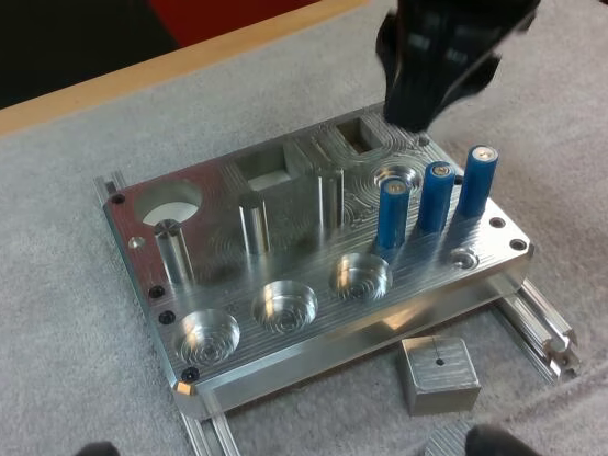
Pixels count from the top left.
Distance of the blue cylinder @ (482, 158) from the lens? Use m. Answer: Estimated at 0.413 m.
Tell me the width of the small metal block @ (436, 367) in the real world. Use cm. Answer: 4.4 cm
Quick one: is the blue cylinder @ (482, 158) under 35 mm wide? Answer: Yep.
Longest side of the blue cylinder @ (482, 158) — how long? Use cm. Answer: It's 4.9 cm long.
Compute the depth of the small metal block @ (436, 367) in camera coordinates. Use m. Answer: 0.409 m from the camera.
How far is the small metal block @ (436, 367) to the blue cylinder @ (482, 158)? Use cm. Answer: Estimated: 13.2 cm.
